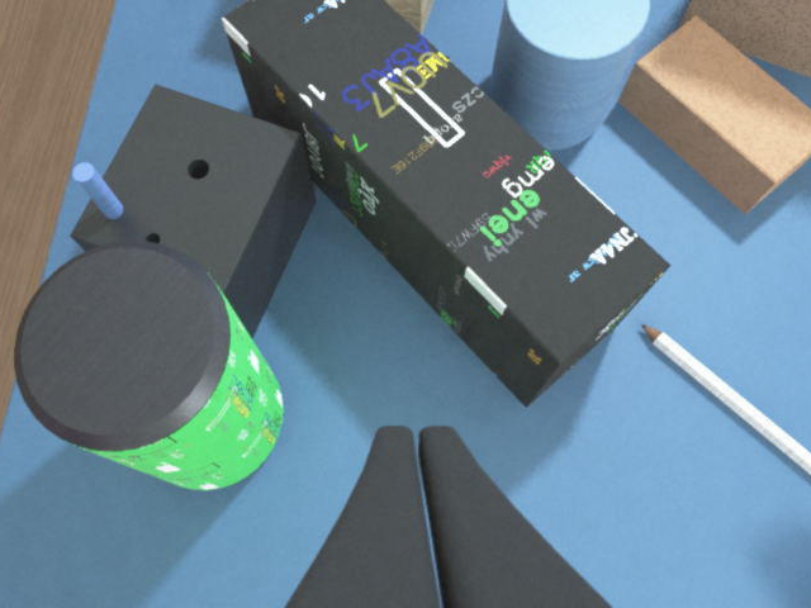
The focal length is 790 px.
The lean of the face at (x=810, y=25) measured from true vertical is 0 degrees.
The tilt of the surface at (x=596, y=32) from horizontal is 0 degrees.
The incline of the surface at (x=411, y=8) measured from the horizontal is 90 degrees.
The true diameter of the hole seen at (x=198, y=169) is 0.01m.
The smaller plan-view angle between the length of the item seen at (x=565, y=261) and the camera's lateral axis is 49 degrees.
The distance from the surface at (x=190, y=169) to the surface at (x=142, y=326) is 0.11m.
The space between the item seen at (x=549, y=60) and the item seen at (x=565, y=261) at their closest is 0.03m.
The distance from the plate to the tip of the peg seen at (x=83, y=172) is 0.03m.
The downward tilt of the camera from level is 71 degrees.
